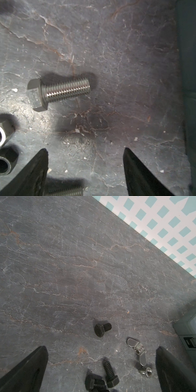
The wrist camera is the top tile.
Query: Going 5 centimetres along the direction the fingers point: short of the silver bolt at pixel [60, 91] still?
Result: No.
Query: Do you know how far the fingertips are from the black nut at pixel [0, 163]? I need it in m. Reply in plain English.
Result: The black nut at pixel [0, 163] lies roughly 0.087 metres from the fingertips.
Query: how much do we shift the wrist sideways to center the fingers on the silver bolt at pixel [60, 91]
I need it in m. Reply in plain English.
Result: Relative to the jaws, the side-to-side position of the silver bolt at pixel [60, 91] is 0.019 metres left.
